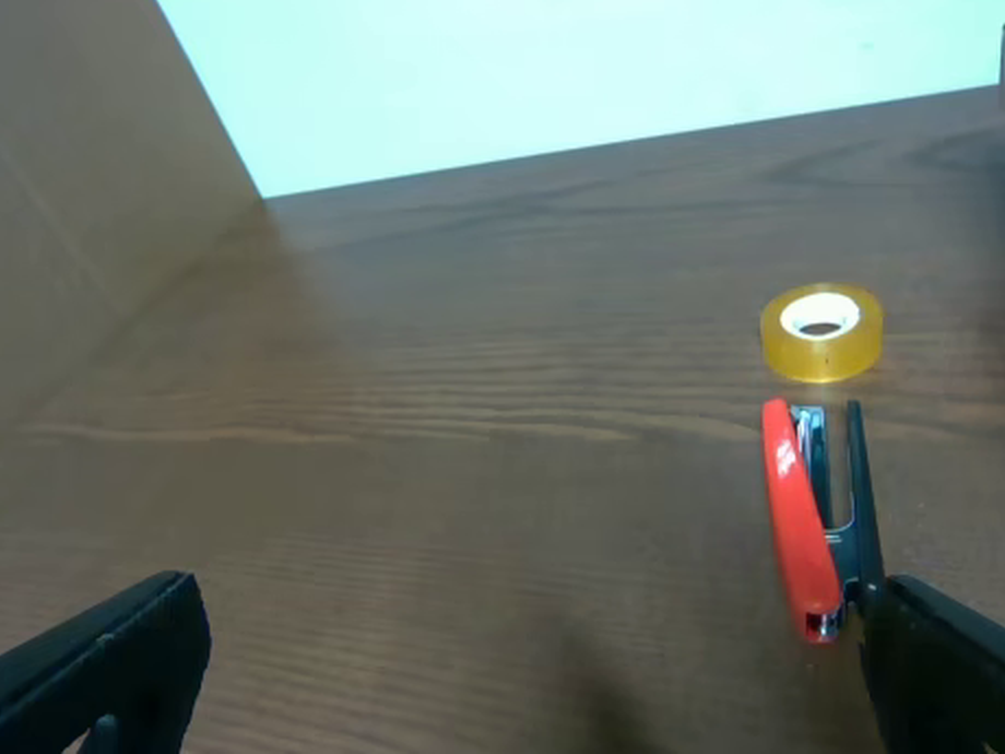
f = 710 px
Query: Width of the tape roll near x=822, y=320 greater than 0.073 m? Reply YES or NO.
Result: NO
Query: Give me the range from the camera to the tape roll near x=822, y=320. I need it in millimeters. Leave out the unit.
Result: 342
